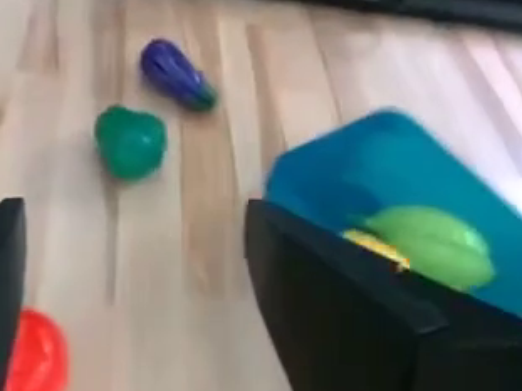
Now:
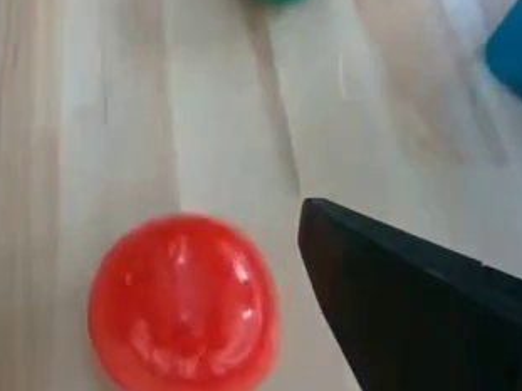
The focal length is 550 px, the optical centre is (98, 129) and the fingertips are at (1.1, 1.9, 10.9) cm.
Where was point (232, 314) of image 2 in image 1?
[36, 366]
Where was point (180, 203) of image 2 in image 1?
[38, 305]
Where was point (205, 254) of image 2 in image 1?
[30, 335]
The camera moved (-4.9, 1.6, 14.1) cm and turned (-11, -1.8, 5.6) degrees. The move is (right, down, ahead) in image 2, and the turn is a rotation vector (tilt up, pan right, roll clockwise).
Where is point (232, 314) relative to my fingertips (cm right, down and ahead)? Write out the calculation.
Same point in image 1: (36, 366)
Lens distortion: small
Without the rotation = (36, 366) rotated by (11, 1.8, -5.6) degrees = (74, 252)
Disparity in x = 74 - 232 = -158 px
Pixels from centre = 74 - 98 = -24 px
Depth = (focal length × move right - pixels from centre × move ahead) / disparity = (550 × (-4.9) - (-24) × 14.1) / (-158) = (-2695 - (-338.4)) / (-158) = -2356.6 / (-158) = 14.9 cm
Right of the camera = (x - centre x) × depth / focal length = (232 - 98) × 14.9 / 550 = 3.6 cm
Down from the camera = (y - centre y) × depth / focal length = (314 - 129) × 14.9 / 550 = 5.0 cm
Offset = (right, down, depth) - fingertips = (3.6, 5.0, 14.9) - (1.1, 1.9, 10.9) = (2.5, 3.1, 4.0) cm
Between the fingers? no
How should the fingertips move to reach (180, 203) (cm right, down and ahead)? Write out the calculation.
Same point in image 1: (38, 305)
Lens distortion: small
Without the rotation = (38, 305) rotated by (11, 1.8, -5.6) degrees = (69, 198)
Disparity in x = 69 - 180 = -111 px
Pixels from centre = 69 - 98 = -29 px
Depth = (focal length × move right - pixels from centre × move ahead) / disparity = (550 × (-4.9) - (-29) × 14.1) / (-111) = (-2695 - (-408.9)) / (-111) = -2286.1 / (-111) = 20.6 cm
Right of the camera = (x - centre x) × depth / focal length = (180 - 98) × 20.6 / 550 = 3.1 cm
Down from the camera = (y - centre y) × depth / focal length = (203 - 129) × 20.6 / 550 = 2.8 cm
Offset = (right, down, depth) - fingertips = (3.1, 2.8, 20.6) - (1.1, 1.9, 10.9) = (2.0, 0.9, 9.7) cm
Between the fingers? no
